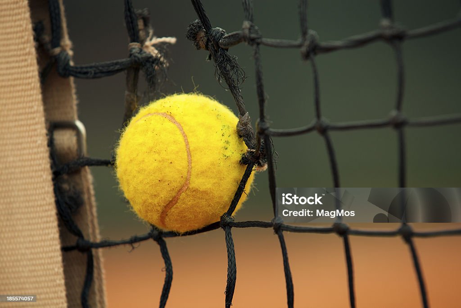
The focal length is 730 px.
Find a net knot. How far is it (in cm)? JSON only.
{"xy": [196, 34], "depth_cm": 35.8}
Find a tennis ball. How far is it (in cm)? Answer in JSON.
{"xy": [181, 162], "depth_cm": 34.0}
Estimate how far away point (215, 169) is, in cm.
34.0
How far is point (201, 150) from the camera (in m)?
0.341
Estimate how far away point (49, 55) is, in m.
0.388
